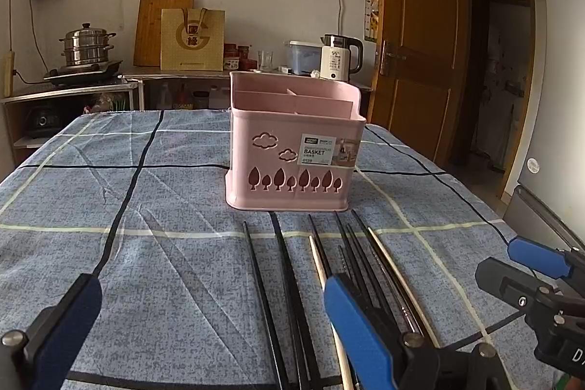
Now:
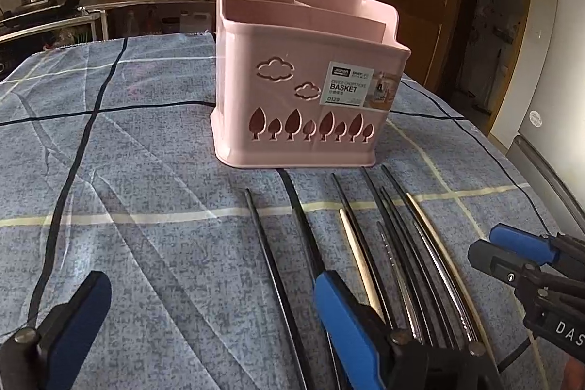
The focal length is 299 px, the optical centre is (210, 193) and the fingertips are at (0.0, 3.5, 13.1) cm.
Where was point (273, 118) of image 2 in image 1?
[265, 174]
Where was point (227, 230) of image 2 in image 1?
[228, 243]
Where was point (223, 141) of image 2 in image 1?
[231, 191]
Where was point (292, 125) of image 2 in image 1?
[279, 180]
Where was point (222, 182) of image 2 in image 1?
[228, 216]
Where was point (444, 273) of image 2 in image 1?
[391, 281]
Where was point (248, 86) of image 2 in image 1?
[247, 152]
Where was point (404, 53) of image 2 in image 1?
[359, 122]
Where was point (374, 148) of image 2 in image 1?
[345, 197]
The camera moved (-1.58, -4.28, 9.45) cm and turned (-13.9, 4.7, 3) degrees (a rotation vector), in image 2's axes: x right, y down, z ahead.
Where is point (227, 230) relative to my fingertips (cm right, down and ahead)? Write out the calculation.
Same point in image 1: (228, 243)
Lens distortion: small
With the camera's turn undone = (228, 243) rotated by (13.9, -4.7, -3) degrees = (204, 170)
Disparity in y = 170 - 230 = -60 px
Pixels from centre = 170 - 193 = -23 px
Depth = (focal length * move down - pixels from centre * move ahead) / disparity = (299 * (-4.28) - (-23) * 9.45) / (-60) = (-1279.72 - (-217.35)) / (-60) = -1062.37 / (-60) = 17.7 cm
Right of the camera = (x - centre x) * depth / focal length = (227 - 210) * 17.7 / 299 = 1.0 cm
Down from the camera = (y - centre y) * depth / focal length = (230 - 193) * 17.7 / 299 = 2.2 cm
Offset = (right, down, depth) - fingertips = (1.0, 2.2, 17.7) - (0.0, 3.5, 13.1) = (1.0, -1.3, 4.6) cm
Is that point where the fingertips would close? no
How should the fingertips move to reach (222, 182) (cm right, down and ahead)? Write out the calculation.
Same point in image 1: (228, 216)
Lens distortion: small
With the camera's turn undone = (228, 216) rotated by (13.9, -4.7, -3) degrees = (203, 143)
Disparity in y = 143 - 182 = -39 px
Pixels from centre = 143 - 193 = -50 px
Depth = (focal length * move down - pixels from centre * move ahead) / disparity = (299 * (-4.28) - (-50) * 9.45) / (-39) = (-1279.72 - (-472.5)) / (-39) = -807.22 / (-39) = 20.7 cm
Right of the camera = (x - centre x) * depth / focal length = (222 - 210) * 20.7 / 299 = 0.8 cm
Down from the camera = (y - centre y) * depth / focal length = (182 - 193) * 20.7 / 299 = -0.8 cm
Offset = (right, down, depth) - fingertips = (0.8, -0.8, 20.7) - (0.0, 3.5, 13.1) = (0.8, -4.3, 7.6) cm
Is that point where the fingertips would close? no
